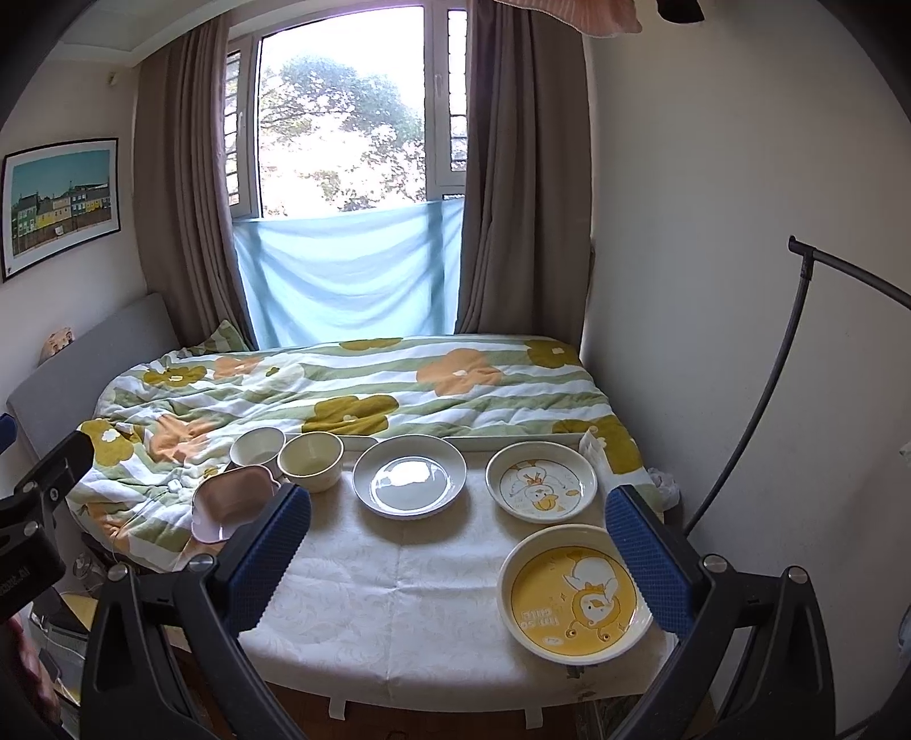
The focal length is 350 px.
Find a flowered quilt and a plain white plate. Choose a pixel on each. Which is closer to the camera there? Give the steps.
Flowered quilt: at (165, 427), depth: about 88.0 cm
Plain white plate: at (409, 476), depth: about 56.3 cm
Depths: 56.3 < 88.0
Closer to the camera: plain white plate
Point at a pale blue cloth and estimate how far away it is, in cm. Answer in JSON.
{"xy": [374, 273], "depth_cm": 159.9}
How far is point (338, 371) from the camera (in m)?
1.254
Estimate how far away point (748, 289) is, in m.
0.530
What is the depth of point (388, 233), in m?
1.513
